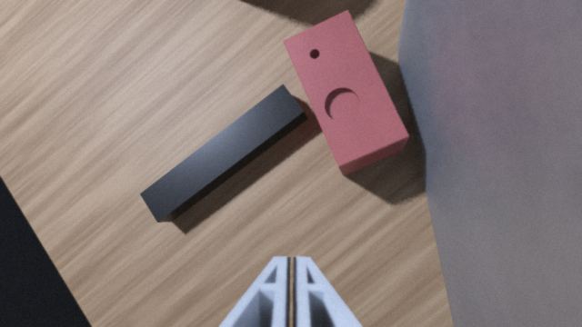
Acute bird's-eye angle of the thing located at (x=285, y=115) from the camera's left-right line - 36°
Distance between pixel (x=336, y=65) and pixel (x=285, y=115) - 4.5 cm
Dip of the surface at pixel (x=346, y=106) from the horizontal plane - 0°
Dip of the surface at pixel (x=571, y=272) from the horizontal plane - 90°
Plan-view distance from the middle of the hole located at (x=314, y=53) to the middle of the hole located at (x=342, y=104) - 3.1 cm
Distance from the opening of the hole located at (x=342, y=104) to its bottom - 0.4 cm
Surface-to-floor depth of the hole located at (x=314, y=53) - 0.5 cm
